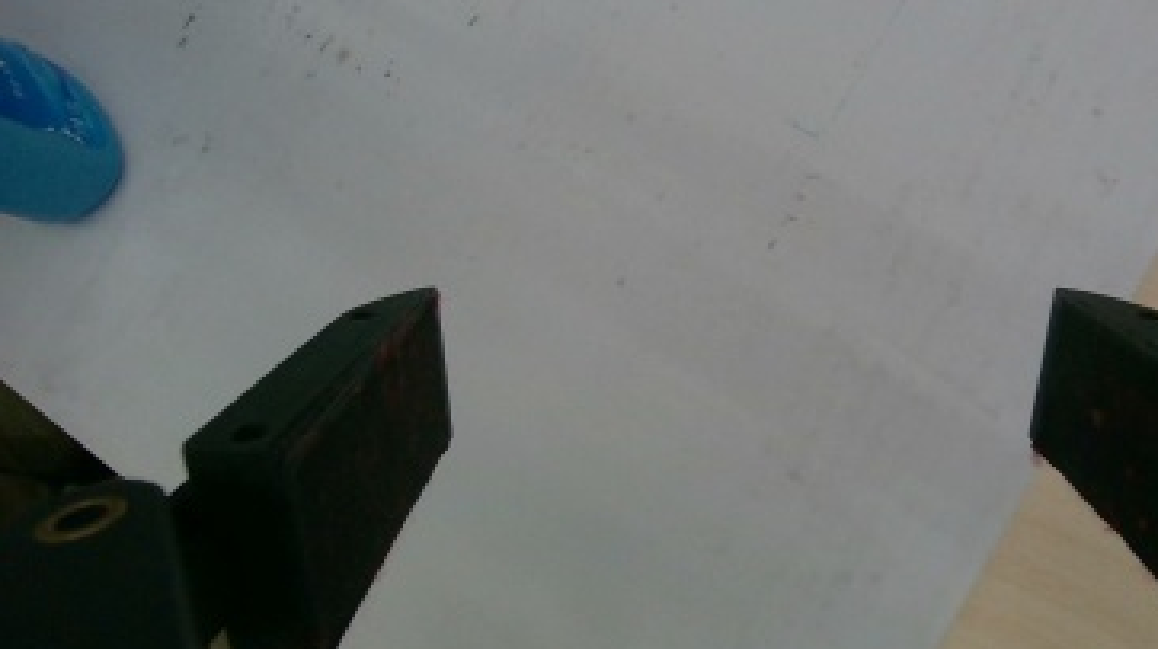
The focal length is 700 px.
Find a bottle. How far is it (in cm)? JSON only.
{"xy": [43, 132], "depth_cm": 23.7}
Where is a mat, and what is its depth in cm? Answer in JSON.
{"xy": [718, 218], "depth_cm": 24.0}
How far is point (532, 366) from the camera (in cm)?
23.7
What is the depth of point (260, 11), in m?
0.27
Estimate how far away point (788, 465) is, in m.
0.22
